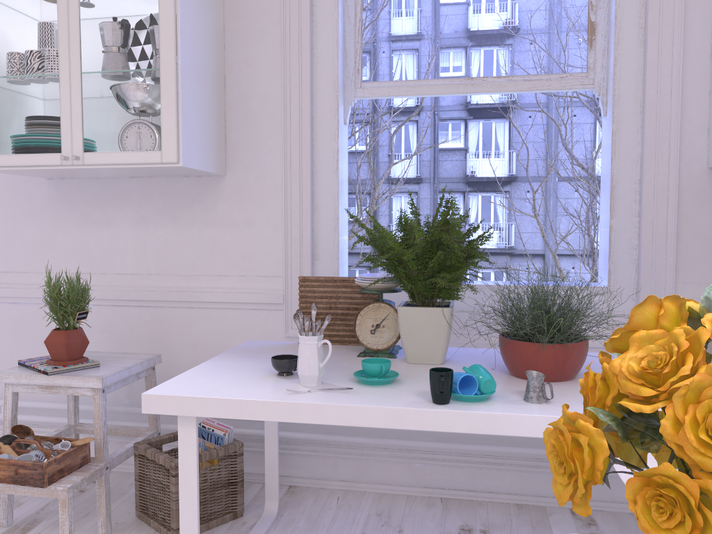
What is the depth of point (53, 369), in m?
2.183
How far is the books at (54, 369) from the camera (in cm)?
218.7
